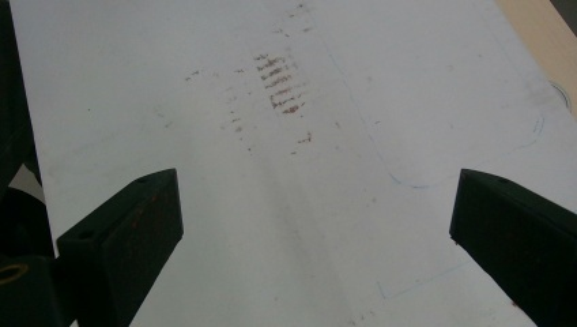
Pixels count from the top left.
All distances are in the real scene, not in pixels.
straight-line distance point column 557, row 170 to point column 162, row 19: 0.428 metres
distance from point column 354, row 176 to point column 309, row 96: 0.091 metres
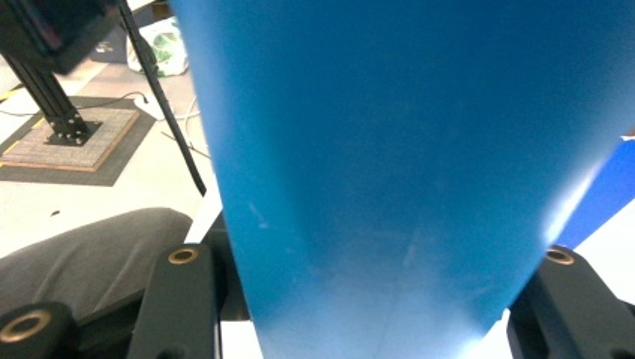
straight-line distance point column 199, row 198 to point column 291, row 319: 1.485 metres
distance from point column 586, row 120 to point column 160, row 117: 2.117 metres
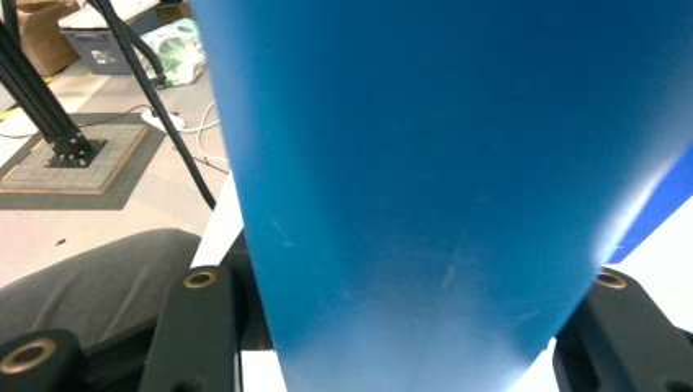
straight-line distance point column 463, row 317 to point column 36, row 306: 0.478 metres
distance from point column 510, row 342 to point column 213, row 276: 0.061 metres
